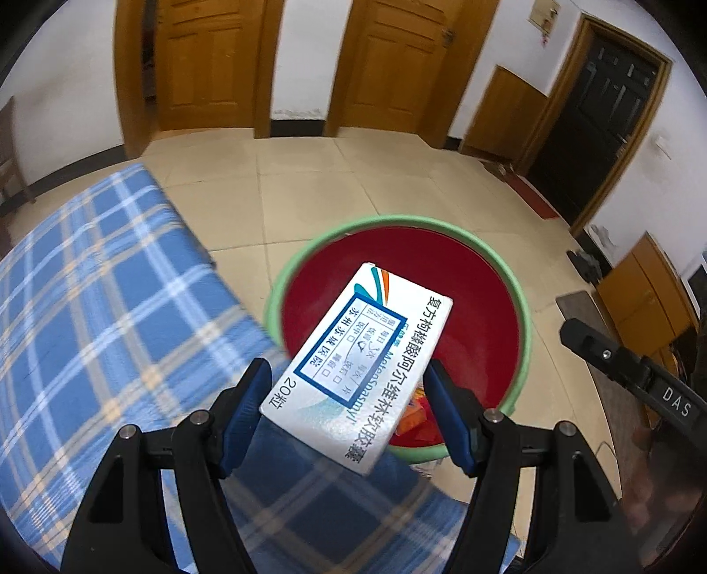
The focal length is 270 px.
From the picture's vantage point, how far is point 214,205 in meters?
1.02

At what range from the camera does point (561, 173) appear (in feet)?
5.68

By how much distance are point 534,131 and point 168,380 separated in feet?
9.46

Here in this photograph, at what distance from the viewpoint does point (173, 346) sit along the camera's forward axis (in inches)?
5.45

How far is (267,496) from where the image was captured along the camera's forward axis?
103mm

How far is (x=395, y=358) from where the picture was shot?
0.10 m

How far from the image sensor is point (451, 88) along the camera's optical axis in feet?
4.93

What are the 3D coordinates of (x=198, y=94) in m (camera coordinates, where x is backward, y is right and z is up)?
(-1.259, -1.026, 1.342)

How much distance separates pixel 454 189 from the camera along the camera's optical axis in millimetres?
1505

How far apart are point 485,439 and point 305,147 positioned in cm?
169.0

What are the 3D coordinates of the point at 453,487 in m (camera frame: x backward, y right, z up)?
(-0.557, 0.279, -0.530)

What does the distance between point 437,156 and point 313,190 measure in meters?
1.14

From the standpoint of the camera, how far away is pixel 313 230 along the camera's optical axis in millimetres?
1038

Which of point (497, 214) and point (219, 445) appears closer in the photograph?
point (219, 445)

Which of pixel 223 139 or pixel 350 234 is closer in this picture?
pixel 350 234

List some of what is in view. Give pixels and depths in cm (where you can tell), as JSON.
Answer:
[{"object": "blue plaid table", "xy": [102, 318]}, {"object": "white medicine box", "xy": [358, 367], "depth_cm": 10.3}]

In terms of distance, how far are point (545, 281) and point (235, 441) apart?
5.078ft

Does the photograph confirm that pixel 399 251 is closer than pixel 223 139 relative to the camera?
Yes
